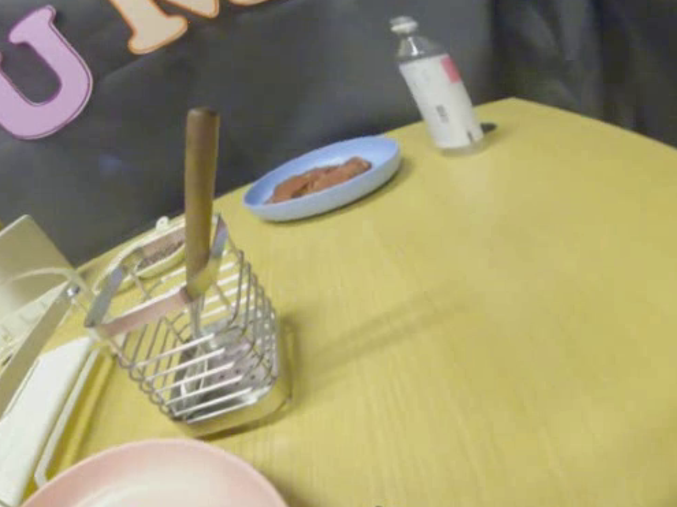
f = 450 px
How far back from the lens is the point at [419, 375]?
1. 0.438m 2. 0.214m
2
Looking at this photo, what's the depth of the point at [271, 205]?
1. 0.280m 2. 0.174m 3. 0.453m
3
What distance separates the point at [502, 458] from the point at [264, 346]?
1. 0.139m 2. 0.079m 3. 0.422m 4. 0.242m
1
